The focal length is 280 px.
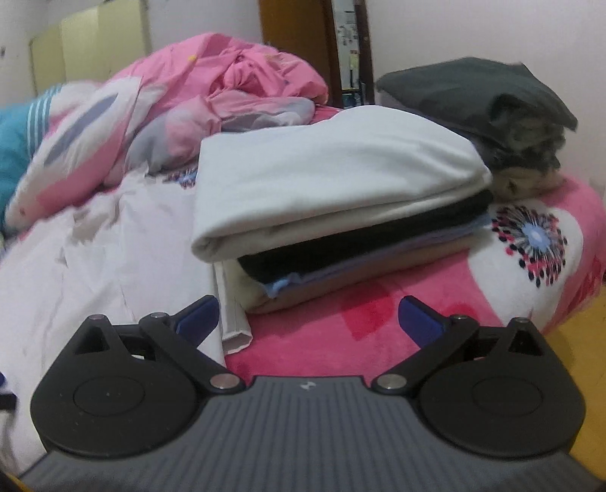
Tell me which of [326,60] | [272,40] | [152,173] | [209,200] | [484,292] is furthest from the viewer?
[326,60]

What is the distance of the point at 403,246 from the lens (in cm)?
20.4

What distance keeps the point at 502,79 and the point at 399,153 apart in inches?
9.79

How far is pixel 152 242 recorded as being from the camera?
0.309m

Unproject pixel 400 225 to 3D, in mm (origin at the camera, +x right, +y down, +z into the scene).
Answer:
(67, -7, 198)

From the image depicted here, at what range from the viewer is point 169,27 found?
6.332ft

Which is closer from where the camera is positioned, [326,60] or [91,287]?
[91,287]

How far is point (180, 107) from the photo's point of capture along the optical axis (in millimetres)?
600

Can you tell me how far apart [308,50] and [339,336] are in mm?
2923

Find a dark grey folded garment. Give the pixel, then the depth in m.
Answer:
(481, 95), 0.242 m

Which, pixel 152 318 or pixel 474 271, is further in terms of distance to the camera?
pixel 474 271

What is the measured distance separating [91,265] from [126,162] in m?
0.418

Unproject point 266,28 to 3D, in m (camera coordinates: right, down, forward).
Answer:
(-0.379, -1.903, 2.078)

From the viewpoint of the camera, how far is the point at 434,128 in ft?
0.727

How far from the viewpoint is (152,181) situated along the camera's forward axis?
1.849 feet

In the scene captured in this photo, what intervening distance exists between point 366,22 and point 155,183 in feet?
7.095

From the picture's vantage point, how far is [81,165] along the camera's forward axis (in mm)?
501

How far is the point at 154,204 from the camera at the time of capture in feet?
1.391
